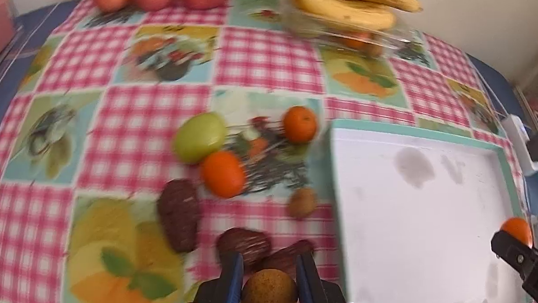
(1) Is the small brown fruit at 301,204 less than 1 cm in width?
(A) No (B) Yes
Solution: A
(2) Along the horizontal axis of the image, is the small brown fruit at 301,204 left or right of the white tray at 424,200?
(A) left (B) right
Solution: A
